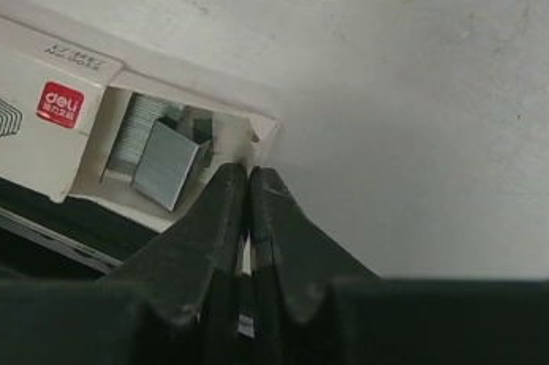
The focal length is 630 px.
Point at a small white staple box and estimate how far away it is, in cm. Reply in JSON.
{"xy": [26, 106], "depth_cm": 13.0}
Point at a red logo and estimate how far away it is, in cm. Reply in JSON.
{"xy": [60, 103], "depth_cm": 13.0}
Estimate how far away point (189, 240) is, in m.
0.095
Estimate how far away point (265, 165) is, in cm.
15.1
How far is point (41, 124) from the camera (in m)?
0.131
